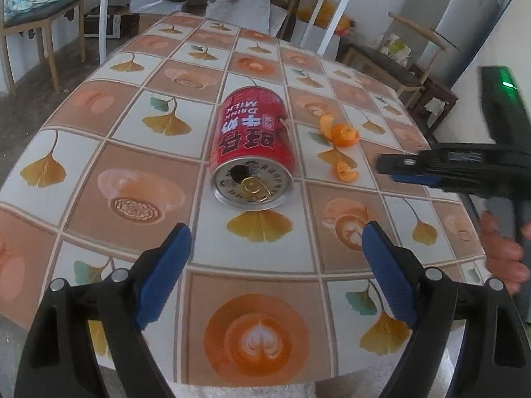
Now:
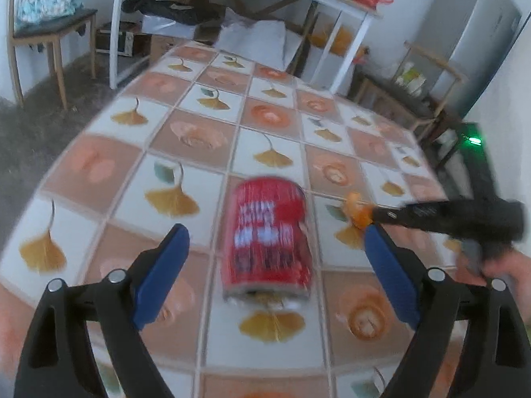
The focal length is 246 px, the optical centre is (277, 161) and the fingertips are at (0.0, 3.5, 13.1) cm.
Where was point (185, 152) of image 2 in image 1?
[177, 90]
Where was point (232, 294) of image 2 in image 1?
[220, 195]
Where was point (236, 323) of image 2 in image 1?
[223, 223]
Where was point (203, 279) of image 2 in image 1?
[193, 183]
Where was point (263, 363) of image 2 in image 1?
[251, 262]
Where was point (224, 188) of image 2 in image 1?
[214, 115]
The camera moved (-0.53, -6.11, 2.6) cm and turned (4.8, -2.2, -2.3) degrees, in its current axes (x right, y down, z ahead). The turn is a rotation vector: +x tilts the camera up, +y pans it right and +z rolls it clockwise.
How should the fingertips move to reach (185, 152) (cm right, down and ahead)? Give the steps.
In image 1: (177, 90)
Lens distortion: too large to triangulate
Depth by eye ≈ 26.8 cm
Right of the camera ≈ -10.7 cm
Down from the camera ≈ -1.0 cm
Offset = (right, down, depth) - fingertips = (-10.7, -1.0, 26.8) - (0.0, 3.5, 13.1) = (-10.7, -4.5, 13.7) cm
Would closing now pinch that exact spot? no
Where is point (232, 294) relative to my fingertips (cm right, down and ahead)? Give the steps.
In image 1: (220, 195)
Lens distortion: too large to triangulate
Depth by eye ≈ 14.5 cm
Right of the camera ≈ -3.0 cm
Down from the camera ≈ 8.9 cm
Offset = (right, down, depth) - fingertips = (-3.0, 8.9, 14.5) - (0.0, 3.5, 13.1) = (-3.0, 5.4, 1.4) cm
Would closing now pinch that exact spot? no
